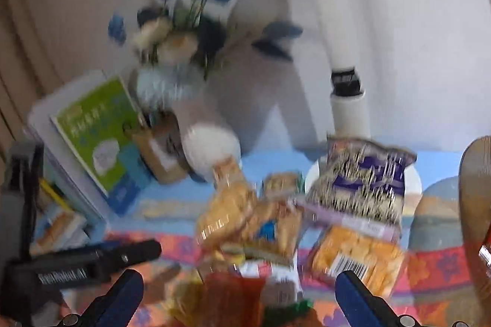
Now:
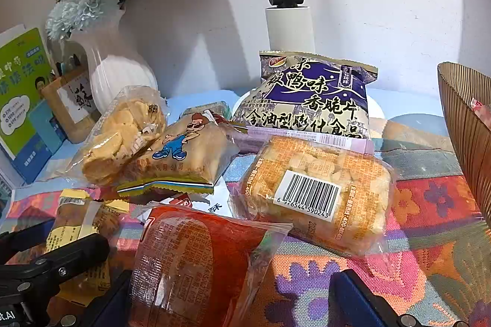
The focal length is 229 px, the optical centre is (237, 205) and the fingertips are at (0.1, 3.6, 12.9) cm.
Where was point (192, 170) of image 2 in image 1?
[280, 249]
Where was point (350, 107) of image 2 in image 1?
[389, 196]
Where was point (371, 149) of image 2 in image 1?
[396, 235]
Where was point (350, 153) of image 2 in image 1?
[381, 240]
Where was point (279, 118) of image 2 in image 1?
[339, 204]
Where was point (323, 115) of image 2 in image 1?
[370, 203]
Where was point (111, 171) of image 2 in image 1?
[220, 240]
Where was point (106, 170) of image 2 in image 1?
[217, 240]
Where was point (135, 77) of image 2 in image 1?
[222, 142]
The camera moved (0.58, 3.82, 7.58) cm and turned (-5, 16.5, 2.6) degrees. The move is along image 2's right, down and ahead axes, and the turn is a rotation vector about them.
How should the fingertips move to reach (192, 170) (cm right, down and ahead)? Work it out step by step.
Match in image 1: (280, 249)
Lens distortion: small
With the camera's turn undone = (280, 249) rotated by (5, -16.5, -2.6) degrees = (215, 228)
Parallax in y = 228 − 170 = 58 px
Pixels from centre = 228 − 205 = 23 px
Depth = (focal length × move down − pixels from centre × move ahead) / parallax = (229 × 3.82 − 23 × 7.58) / 58 = (874.78 − 174.34) / 58 = 700.44 / 58 = 12.1 cm
Right of the camera = (x − centre x) × depth / focal length = (192 − 237) × 12.1 / 229 = -2.4 cm
Down from the camera = (y − centre y) × depth / focal length = (170 − 205) × 12.1 / 229 = -1.8 cm
From the fingertips = (right, down, depth) − fingertips = (-2.4, -1.8, 12.1) − (0.1, 3.6, 12.9) = (-2.5, -5.4, -0.8) cm
Between the fingers? no
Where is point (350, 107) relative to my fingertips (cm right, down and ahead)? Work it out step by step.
Match in image 1: (389, 196)
Lens distortion: too large to triangulate
Depth by eye ≈ 13.5 cm
Right of the camera ≈ 7.9 cm
Down from the camera ≈ -6.8 cm
From the fingertips = (right, down, depth) − fingertips = (7.9, -6.8, 13.5) − (0.1, 3.6, 12.9) = (7.8, -10.4, 0.6) cm
Between the fingers? no
